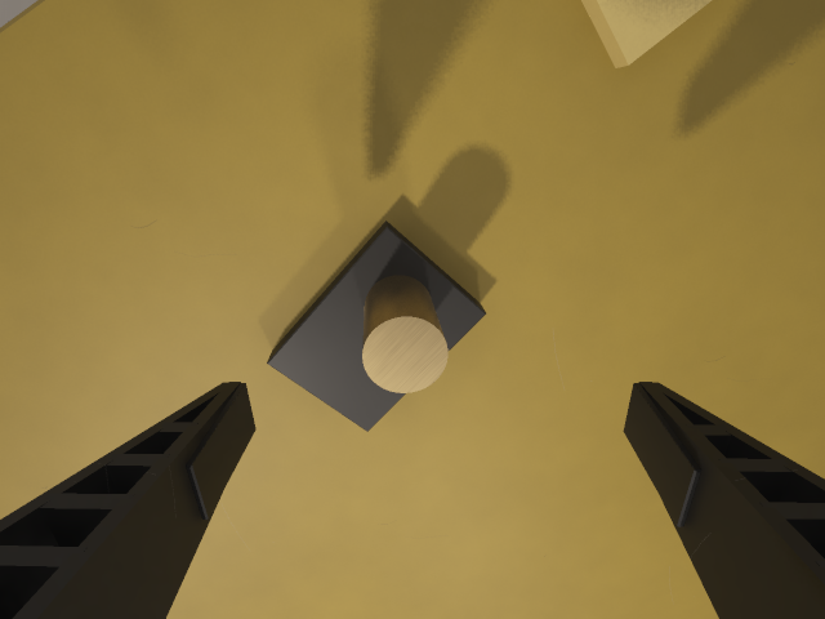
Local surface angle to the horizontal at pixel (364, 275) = 0°
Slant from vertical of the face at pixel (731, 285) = 90°
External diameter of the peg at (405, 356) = 2.6 centimetres
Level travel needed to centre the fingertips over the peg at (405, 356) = 0.7 centimetres
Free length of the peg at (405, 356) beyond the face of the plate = 4.1 centimetres
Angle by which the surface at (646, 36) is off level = 0°
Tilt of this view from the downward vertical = 22°
